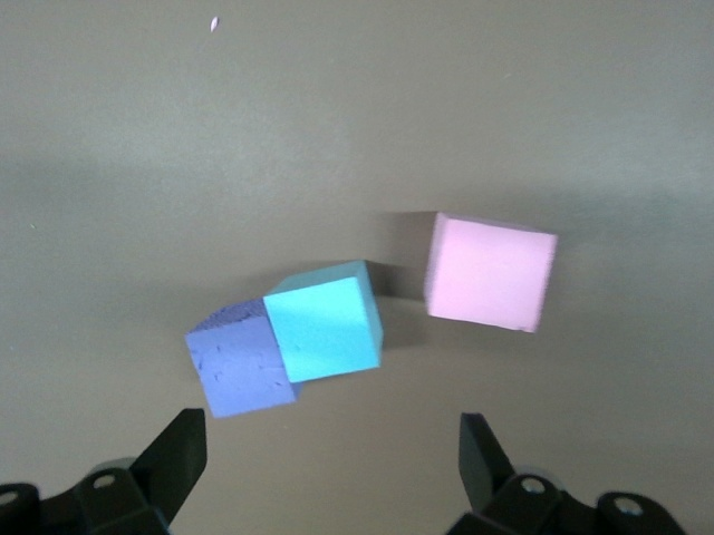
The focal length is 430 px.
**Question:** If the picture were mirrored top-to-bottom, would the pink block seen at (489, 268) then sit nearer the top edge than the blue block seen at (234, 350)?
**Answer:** No.

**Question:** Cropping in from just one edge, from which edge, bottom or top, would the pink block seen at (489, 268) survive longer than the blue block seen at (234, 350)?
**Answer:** Bottom.

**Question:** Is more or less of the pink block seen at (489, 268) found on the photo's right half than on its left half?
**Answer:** More.

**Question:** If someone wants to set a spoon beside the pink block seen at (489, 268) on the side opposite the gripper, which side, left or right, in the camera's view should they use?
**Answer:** Right.

